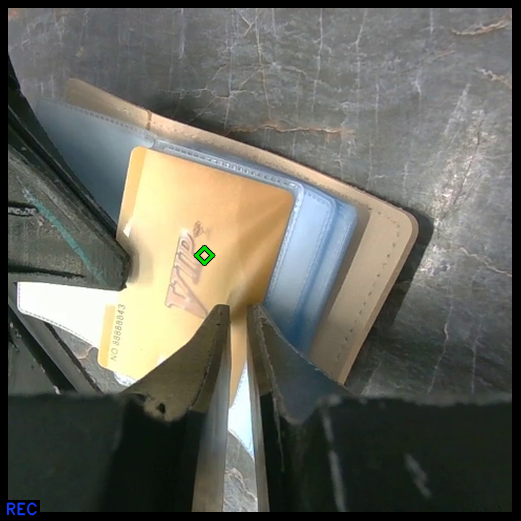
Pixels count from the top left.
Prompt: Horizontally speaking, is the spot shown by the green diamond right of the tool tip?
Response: no

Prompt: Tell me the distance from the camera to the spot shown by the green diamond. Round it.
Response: 6 inches

